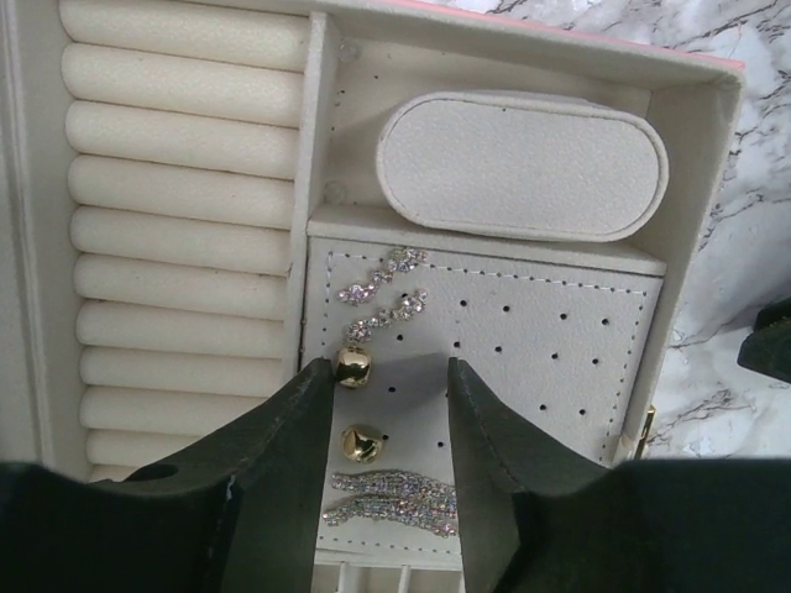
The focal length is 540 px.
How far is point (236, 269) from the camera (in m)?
0.149
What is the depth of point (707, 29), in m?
0.200
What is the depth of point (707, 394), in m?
0.253
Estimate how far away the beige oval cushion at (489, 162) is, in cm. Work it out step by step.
Real size ≈ 7.1 cm
Edges: (377, 154), (667, 177)
Size in pixels = √((667 − 377)² + (177 − 154)²) = 291 px
Distance = focal length × real size ÷ size in pixels = 540 × 7.1 ÷ 291 = 13.2 cm
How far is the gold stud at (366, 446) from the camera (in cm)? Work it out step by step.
Real size ≈ 1.2 cm
Edges: (343, 440), (381, 450)
Size in pixels = √((381 − 343)² + (450 − 440)²) = 39 px
Distance = focal length × real size ÷ size in pixels = 540 × 1.2 ÷ 39 = 16.6 cm
